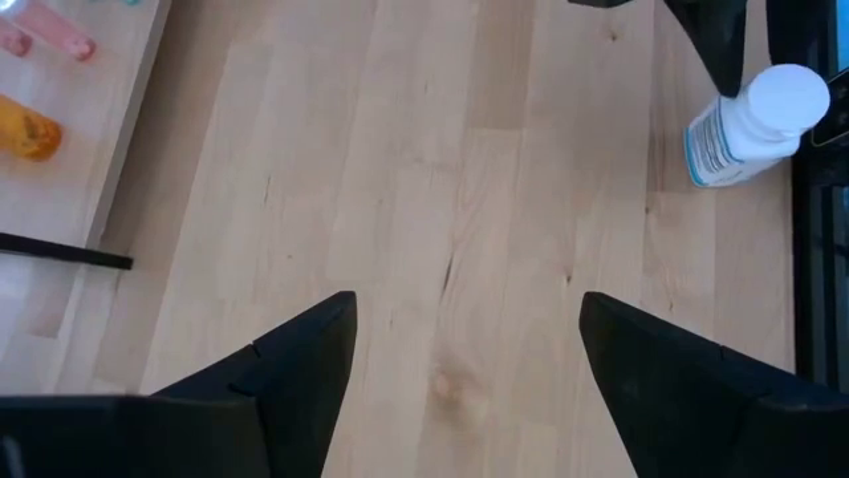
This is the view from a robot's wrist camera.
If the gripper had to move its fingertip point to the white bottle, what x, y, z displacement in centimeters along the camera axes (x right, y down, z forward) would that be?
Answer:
(17.0, -8.0, 13.6)
